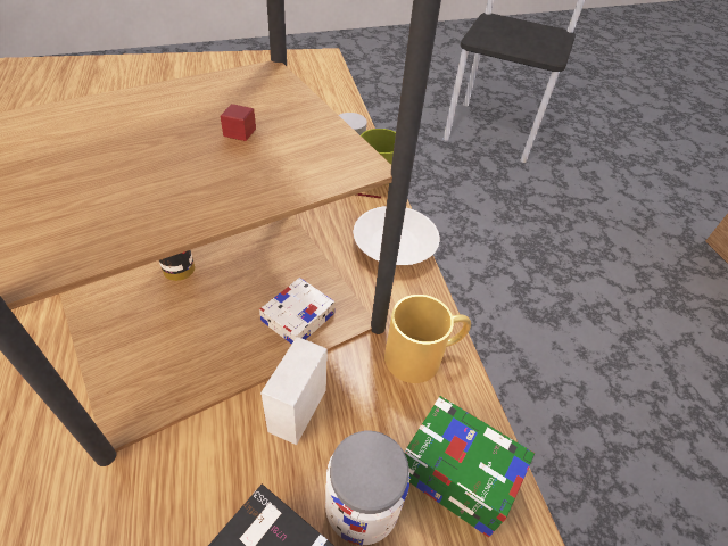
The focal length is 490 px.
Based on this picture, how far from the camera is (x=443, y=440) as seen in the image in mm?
521

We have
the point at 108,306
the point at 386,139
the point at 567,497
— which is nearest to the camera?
the point at 108,306

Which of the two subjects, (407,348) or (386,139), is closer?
(407,348)

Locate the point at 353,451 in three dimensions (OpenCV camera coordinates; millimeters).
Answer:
(-10, 170, 466)

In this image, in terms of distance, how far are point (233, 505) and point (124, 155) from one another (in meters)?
0.39

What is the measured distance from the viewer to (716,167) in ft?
7.75

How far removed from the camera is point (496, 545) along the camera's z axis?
51.9 cm

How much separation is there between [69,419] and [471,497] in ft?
1.31

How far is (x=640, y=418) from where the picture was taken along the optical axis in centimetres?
141.8

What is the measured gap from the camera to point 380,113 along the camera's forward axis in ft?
8.18

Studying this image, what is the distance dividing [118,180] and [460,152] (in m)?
2.01

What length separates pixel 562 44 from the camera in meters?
2.08

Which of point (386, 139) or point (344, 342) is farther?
point (386, 139)

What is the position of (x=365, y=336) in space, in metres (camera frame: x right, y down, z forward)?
(0.002, 0.089, 0.691)

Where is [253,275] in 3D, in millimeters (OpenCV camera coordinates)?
(-169, 4, 744)

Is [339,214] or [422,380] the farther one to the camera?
[339,214]

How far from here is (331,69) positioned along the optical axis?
1243 millimetres

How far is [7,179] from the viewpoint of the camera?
45.7cm

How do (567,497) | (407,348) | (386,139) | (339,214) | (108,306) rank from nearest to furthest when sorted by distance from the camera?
(407,348)
(108,306)
(339,214)
(386,139)
(567,497)

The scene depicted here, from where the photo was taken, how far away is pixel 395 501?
17.28 inches

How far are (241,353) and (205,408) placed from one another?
8.5 centimetres

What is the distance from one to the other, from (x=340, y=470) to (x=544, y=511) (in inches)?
10.09

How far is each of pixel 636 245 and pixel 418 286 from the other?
154.5 centimetres
